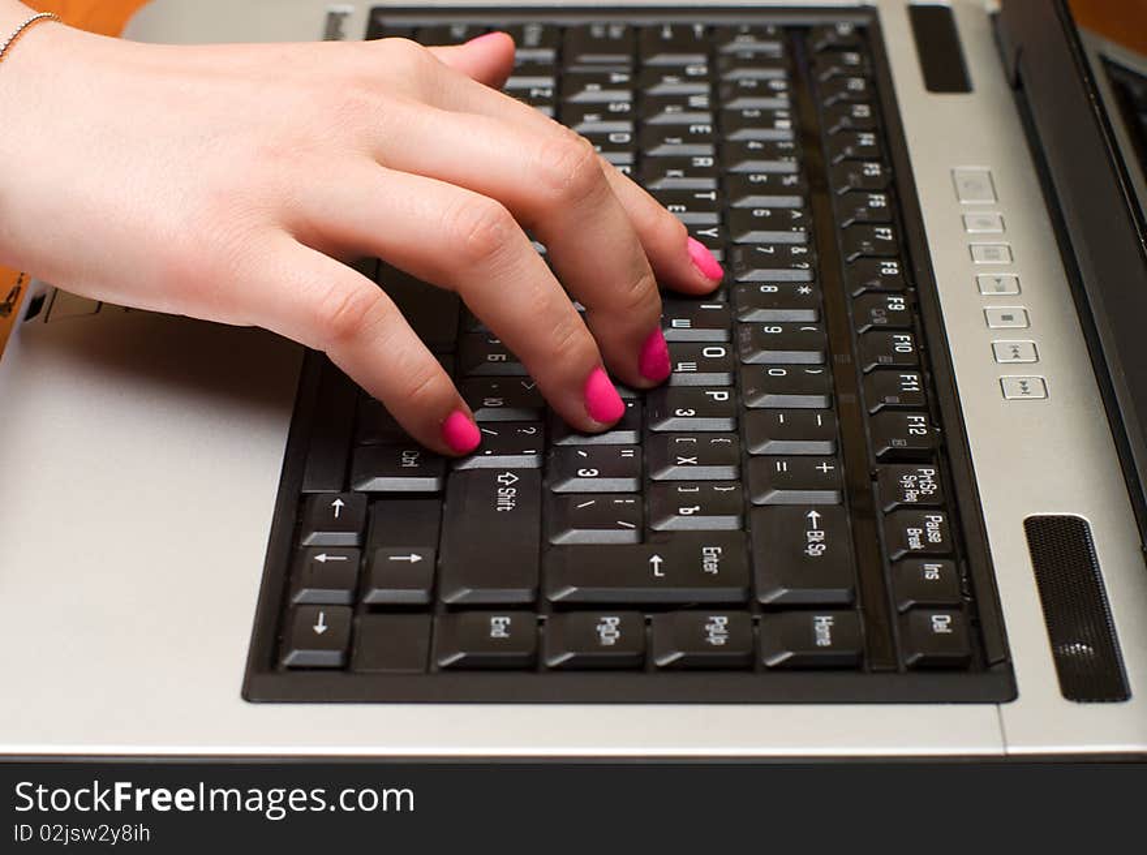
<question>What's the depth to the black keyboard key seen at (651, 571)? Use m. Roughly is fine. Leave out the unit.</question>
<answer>0.33</answer>
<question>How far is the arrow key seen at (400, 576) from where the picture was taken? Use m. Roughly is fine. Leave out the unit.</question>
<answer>0.33</answer>
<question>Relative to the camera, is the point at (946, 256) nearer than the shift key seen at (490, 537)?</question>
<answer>no</answer>
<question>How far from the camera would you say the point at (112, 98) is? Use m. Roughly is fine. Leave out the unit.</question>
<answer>0.37</answer>
